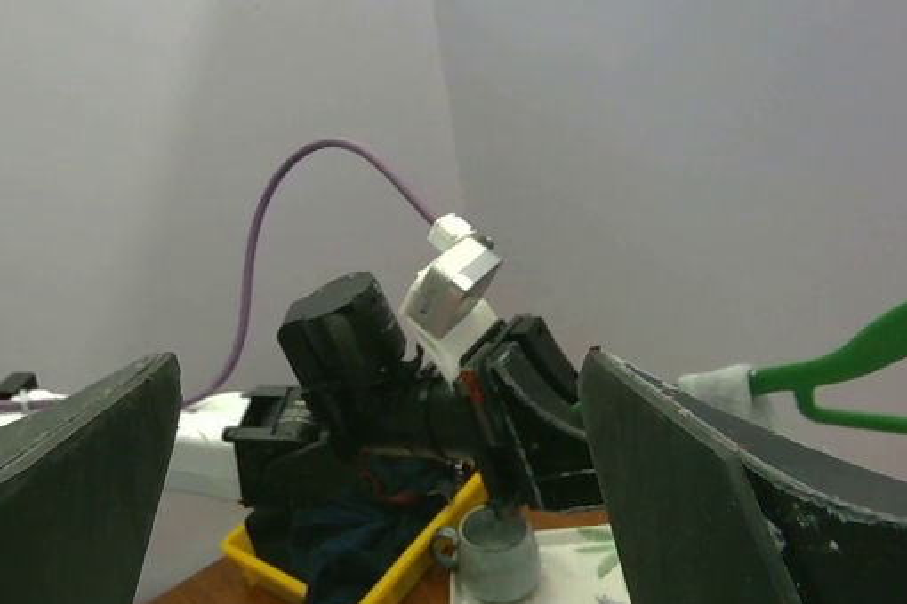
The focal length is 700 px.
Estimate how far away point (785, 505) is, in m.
0.073
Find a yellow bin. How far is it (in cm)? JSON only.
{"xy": [379, 603], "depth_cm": 78.9}
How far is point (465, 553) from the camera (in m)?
0.796
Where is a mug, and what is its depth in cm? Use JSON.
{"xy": [495, 558], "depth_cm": 77.3}
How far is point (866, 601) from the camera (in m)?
0.061
